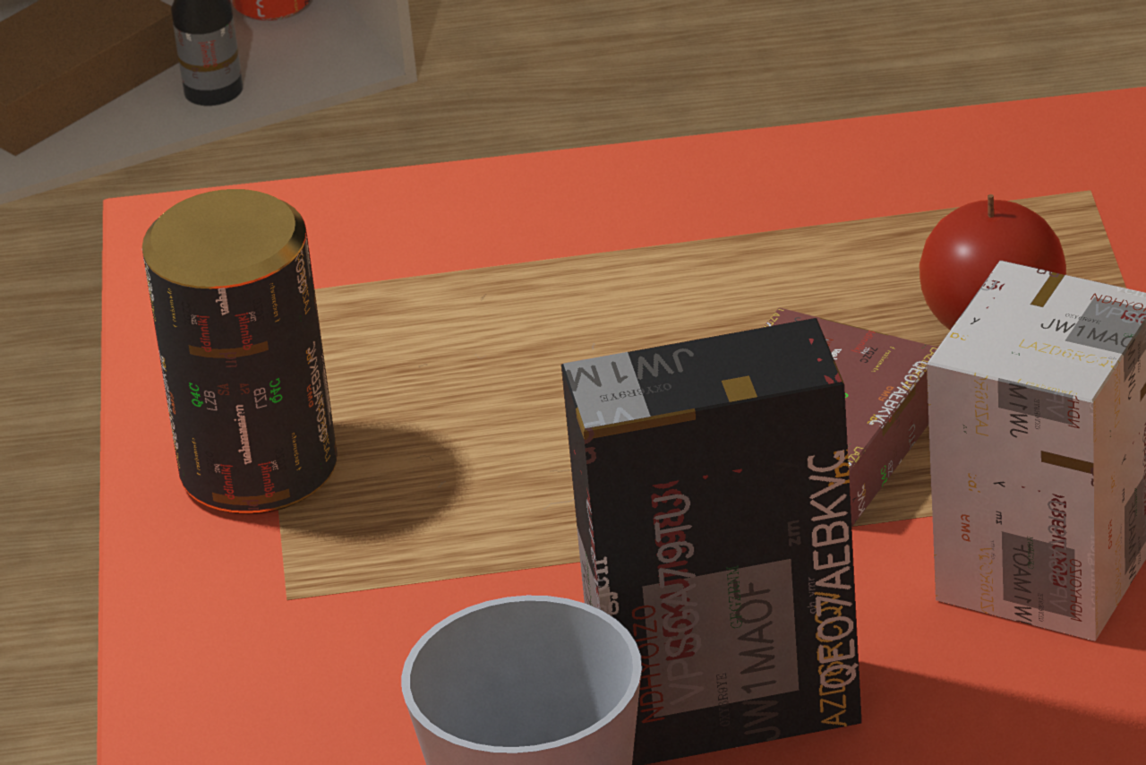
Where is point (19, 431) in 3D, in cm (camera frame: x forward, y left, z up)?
(322.6, 39.8, -3.5)

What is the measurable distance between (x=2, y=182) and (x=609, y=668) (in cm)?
190.3

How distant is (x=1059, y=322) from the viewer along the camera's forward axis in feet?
5.603

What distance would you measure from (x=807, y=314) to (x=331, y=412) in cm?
20.4

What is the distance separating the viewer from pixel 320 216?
6.601 ft

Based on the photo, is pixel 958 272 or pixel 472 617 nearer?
pixel 472 617

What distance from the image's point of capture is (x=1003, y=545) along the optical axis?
1.730m

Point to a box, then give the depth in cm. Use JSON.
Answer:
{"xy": [721, 533], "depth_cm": 164.2}

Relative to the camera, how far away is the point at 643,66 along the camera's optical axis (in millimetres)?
3547

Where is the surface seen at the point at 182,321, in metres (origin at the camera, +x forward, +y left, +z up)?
(1.785, 0.155, 0.024)

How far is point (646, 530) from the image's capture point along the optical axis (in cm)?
163.4

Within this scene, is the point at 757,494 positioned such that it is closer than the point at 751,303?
Yes

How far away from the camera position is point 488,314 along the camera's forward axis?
1941mm

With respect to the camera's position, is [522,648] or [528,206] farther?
[528,206]

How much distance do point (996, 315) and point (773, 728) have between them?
0.587 ft

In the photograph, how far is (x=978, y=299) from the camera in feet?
5.654

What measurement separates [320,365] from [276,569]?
0.278 feet

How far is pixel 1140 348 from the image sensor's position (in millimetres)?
1706
